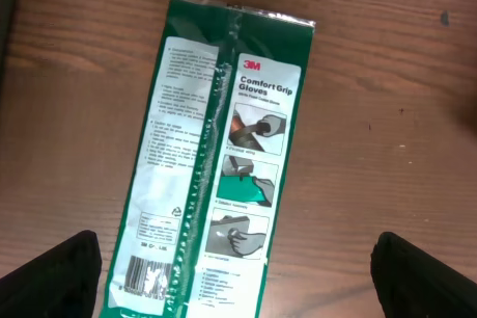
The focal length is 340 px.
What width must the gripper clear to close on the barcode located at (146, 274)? About 1.4 inches
